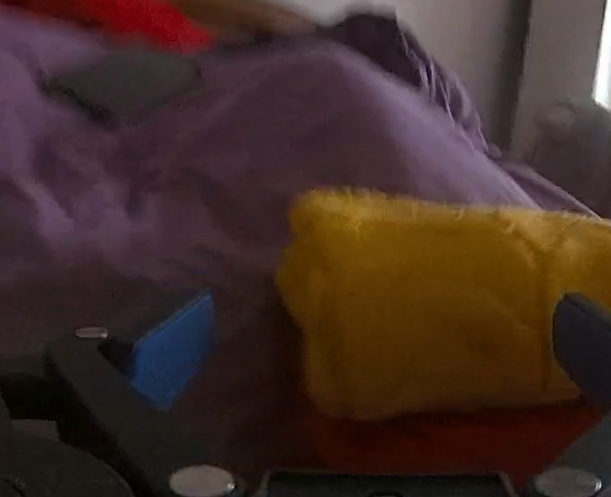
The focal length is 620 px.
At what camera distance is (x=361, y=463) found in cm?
16.8

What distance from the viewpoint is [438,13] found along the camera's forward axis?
1594mm

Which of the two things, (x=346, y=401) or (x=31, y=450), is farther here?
(x=346, y=401)

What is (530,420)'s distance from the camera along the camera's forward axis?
0.175 metres

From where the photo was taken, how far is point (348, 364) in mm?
172

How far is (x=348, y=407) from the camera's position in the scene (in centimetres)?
17.4

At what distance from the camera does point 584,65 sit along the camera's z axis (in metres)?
1.655

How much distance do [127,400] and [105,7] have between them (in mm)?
792

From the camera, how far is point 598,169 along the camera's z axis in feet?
3.854

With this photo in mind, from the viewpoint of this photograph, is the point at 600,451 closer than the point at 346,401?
Yes

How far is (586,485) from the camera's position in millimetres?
61

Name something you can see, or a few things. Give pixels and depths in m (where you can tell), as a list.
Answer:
- purple quilt (67, 163)
- red garment (432, 441): 0.171 m
- yellow sweater (498, 296)

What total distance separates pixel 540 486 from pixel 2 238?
253mm

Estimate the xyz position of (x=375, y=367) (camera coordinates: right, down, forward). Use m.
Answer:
(0.019, 0.034, 0.172)

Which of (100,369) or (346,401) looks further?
(346,401)

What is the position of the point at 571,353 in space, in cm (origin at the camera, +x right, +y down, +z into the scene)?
(5.9, 2.5, 12.9)

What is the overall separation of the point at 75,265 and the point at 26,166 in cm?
8.3

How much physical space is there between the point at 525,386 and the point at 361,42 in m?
0.553
